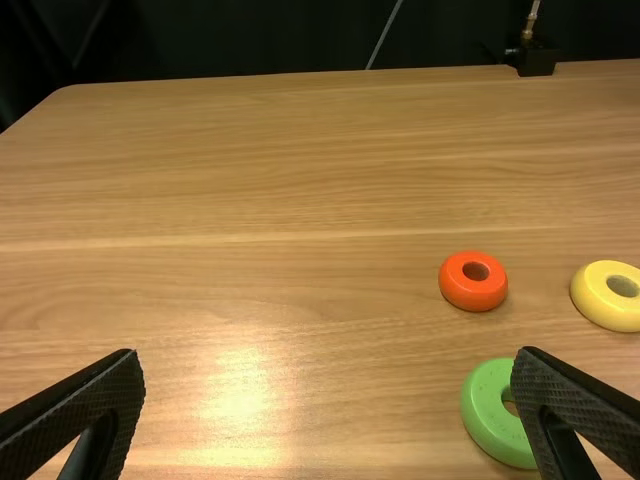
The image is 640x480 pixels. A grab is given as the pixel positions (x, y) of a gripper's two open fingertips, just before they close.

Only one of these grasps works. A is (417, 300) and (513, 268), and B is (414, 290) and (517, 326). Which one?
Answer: A

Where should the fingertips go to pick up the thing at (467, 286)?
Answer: [[422, 273], [521, 305]]

